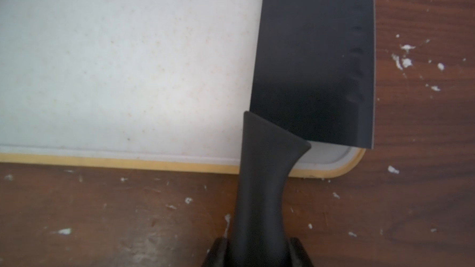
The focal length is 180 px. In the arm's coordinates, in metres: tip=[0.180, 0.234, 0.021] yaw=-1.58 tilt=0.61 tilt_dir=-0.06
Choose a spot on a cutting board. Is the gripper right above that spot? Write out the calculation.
Cutting board: pixel (121, 64)
Where the gripper would land: (249, 236)
Offset right in the image ≈ -0.077 m
Offset up in the image ≈ 0.093 m
Image right, in the arm's axes = (cos(yaw), sin(yaw)) = (cos(-1.58), sin(-1.58)) = (-0.009, -1.000)
Image up, in the arm's axes = (-sin(yaw), cos(yaw)) = (1.000, -0.009)
Move = offset right × image right + offset up × image up = -0.077 × (-0.009, -1.000) + 0.093 × (1.000, -0.009) = (0.094, 0.076) m
Goal = tip + move = (0.180, 0.234) + (0.094, 0.076) = (0.274, 0.310) m
Distance to move = √(0.094² + 0.076²) = 0.121 m
Lined up (within 0.02 m)? 0.121 ≥ 0.02, so no
